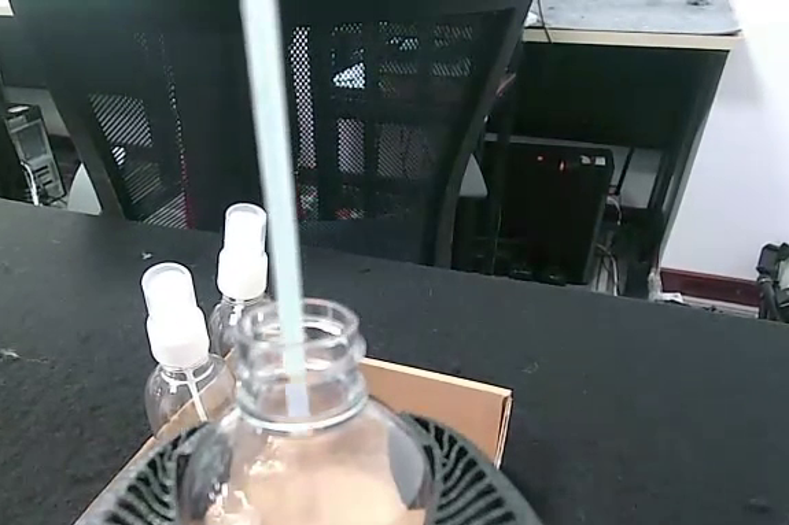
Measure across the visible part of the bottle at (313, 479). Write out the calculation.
Physical span: about 4.2 cm
Opposite edges: (184, 479), (430, 479)
Span in the image = 430 - 184 = 246 px
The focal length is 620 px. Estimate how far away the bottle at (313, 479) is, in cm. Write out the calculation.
Depth = focal length * physical span / span in the image = 620 * 4.2 / 246 = 10.6 cm
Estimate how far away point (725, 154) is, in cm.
165.0
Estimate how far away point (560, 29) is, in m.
1.515
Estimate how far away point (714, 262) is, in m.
1.779
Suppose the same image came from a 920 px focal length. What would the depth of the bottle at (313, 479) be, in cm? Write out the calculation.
Depth = focal length * physical span / span in the image = 920 * 4.2 / 246 = 15.7 cm
